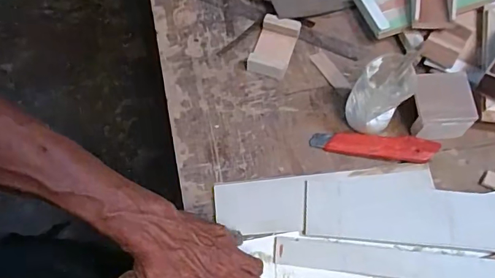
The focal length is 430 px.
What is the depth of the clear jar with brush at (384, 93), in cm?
50.8
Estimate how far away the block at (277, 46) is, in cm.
58.4
